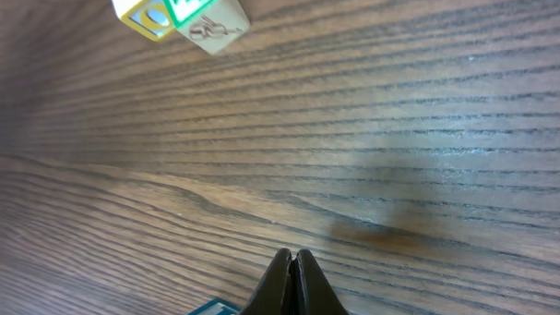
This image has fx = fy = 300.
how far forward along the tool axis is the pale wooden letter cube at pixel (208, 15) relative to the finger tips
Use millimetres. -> Looks like 90 mm.
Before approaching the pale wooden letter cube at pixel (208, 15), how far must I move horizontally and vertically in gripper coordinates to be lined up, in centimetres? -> The gripper should go 4.2 cm to the left and 7.3 cm up.
